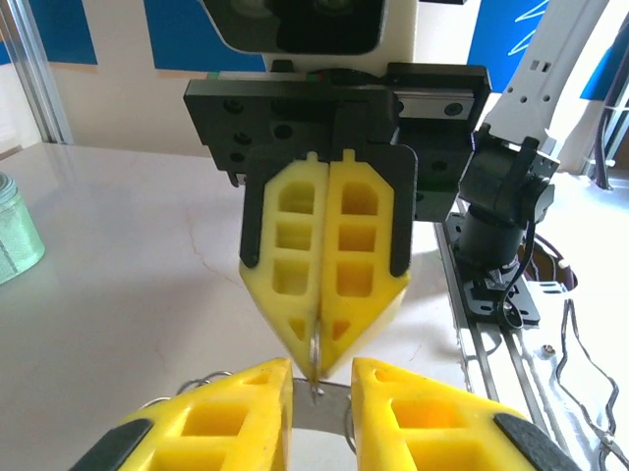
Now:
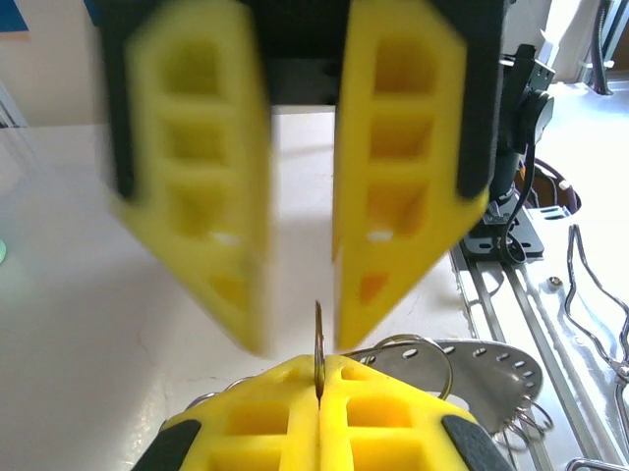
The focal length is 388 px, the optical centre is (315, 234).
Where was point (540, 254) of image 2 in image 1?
[536, 323]
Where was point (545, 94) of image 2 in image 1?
[547, 180]
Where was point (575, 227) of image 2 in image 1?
[570, 301]
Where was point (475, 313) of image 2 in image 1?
[471, 368]
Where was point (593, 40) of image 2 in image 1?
[596, 141]
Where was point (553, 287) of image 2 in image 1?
[547, 355]
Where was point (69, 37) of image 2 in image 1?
[130, 74]
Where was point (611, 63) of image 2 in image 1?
[613, 162]
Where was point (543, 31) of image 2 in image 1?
[546, 129]
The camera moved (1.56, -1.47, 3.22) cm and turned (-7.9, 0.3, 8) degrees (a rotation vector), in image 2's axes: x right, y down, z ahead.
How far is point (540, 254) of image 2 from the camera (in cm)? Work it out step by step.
Same point in image 1: (536, 323)
Lens distortion: small
Corrected for the turn = (536, 323) rotated by (7.9, -0.3, -8) degrees = (536, 237)
Disparity in y = 237 - 254 = -17 px
Pixels from centre = 237 - 234 = 3 px
Depth = (focal length * move down - pixels from centre * move ahead) / disparity = (388 * (-1.47) - 3 * 3.22) / (-17) = (-570.36 - 9.66) / (-17) = -580.02 / (-17) = 34.1 cm
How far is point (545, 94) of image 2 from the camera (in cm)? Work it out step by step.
Same point in image 1: (547, 180)
Lens distortion: small
Corrected for the turn = (547, 180) rotated by (7.9, -0.3, -8) degrees = (539, 91)
Disparity in x = 539 - 545 = -6 px, too small to triangulate
Estimated depth ≈ 30.4 cm
